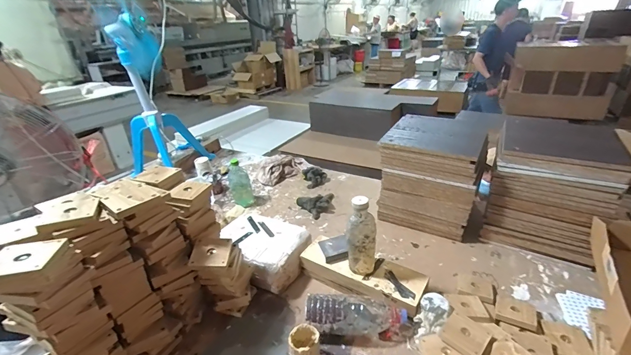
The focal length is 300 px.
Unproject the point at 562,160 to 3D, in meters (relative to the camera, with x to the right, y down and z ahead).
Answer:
(0.645, -0.045, 0.792)

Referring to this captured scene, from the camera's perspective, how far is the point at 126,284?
58.9 centimetres

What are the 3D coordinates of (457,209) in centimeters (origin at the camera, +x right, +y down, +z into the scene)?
(43.6, 9.9, 93.1)

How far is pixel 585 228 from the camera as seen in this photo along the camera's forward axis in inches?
31.93

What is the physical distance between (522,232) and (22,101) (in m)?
1.616

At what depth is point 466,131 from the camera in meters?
0.973

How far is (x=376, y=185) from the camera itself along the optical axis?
123.4 centimetres

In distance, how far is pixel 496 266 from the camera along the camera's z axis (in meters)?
0.880

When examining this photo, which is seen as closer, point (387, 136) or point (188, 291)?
point (188, 291)

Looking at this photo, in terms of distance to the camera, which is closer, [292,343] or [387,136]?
[292,343]

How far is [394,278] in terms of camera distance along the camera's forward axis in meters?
0.773

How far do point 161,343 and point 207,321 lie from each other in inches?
5.33

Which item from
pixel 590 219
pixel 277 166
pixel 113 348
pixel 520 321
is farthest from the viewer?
pixel 277 166

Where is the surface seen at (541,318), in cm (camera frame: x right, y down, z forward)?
(53.9, 33.7, 72.5)

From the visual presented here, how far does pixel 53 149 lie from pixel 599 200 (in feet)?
5.692

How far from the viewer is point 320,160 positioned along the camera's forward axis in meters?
2.532

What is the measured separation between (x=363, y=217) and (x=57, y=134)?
1070 millimetres

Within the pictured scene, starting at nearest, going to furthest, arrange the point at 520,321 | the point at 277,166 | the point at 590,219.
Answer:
the point at 520,321, the point at 590,219, the point at 277,166

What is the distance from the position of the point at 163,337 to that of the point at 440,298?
2.048ft

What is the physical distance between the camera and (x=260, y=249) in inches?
34.00

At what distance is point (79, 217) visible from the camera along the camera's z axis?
524 millimetres

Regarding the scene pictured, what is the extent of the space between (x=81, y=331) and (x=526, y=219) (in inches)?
42.14

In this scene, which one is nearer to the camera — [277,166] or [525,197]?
[525,197]
